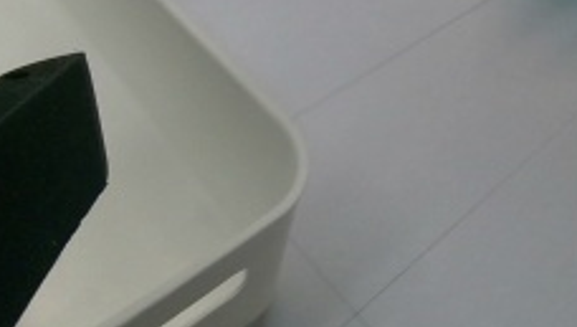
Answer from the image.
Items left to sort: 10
The surface at (x=249, y=231) and the surface at (x=216, y=140): which one is nearer to the camera? Answer: surface at (x=249, y=231)
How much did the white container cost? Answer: I can't tell the container's price from the photo.
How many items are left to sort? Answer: There are 10 items left to sort.
Which of these two is further from the camera: the surface at (x=168, y=176), the surface at (x=69, y=105)? Answer: surface at (x=168, y=176)
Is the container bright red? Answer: No, it's white.
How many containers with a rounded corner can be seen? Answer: Just one.
